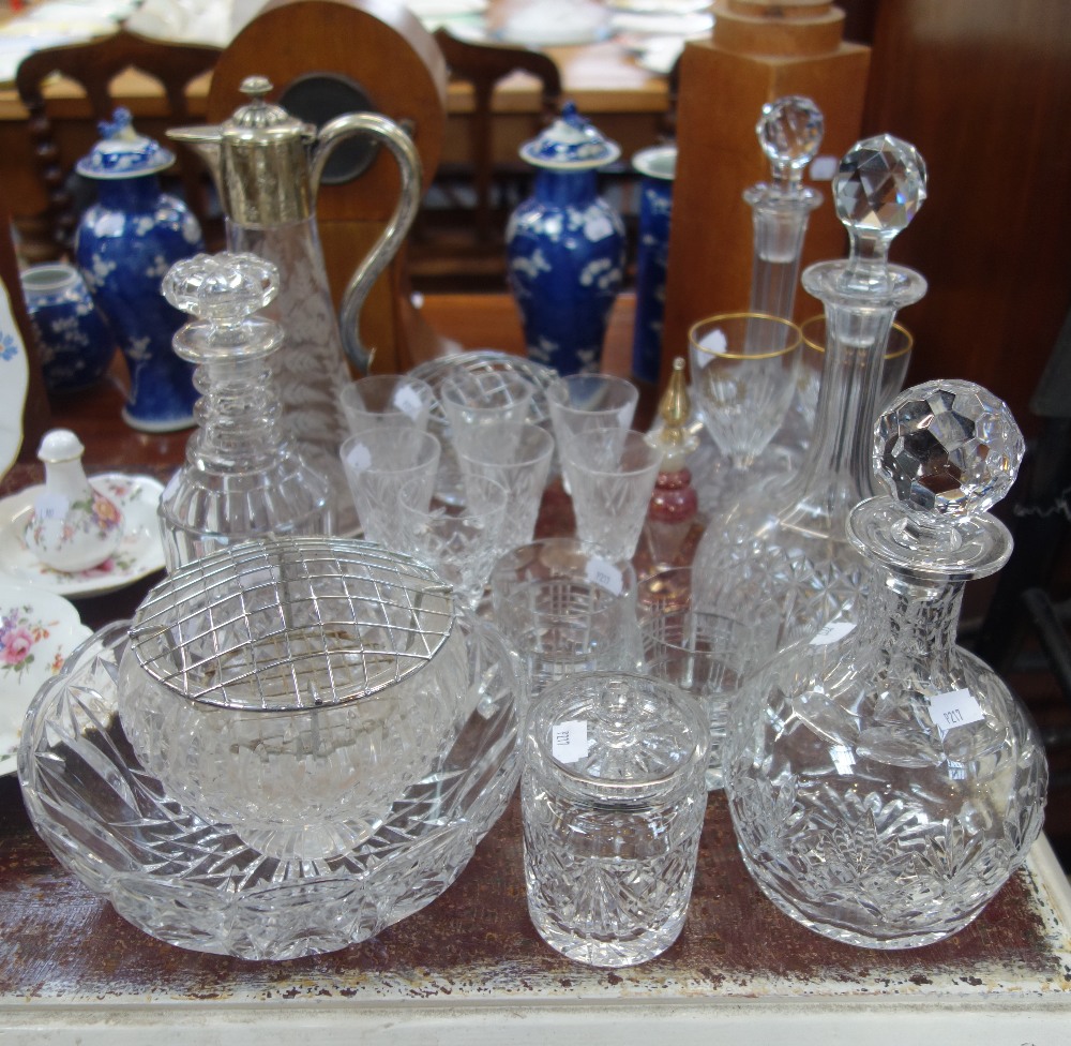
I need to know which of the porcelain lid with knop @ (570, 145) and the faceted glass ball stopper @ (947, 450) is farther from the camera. porcelain lid with knop
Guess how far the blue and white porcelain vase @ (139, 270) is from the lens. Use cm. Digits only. 113.0
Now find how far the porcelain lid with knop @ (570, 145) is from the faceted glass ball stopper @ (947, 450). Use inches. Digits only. 21.4
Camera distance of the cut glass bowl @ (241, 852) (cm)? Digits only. 79.9
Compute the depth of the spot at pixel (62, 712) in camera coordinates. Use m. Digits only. 0.804
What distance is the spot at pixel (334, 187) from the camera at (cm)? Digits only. 112.5
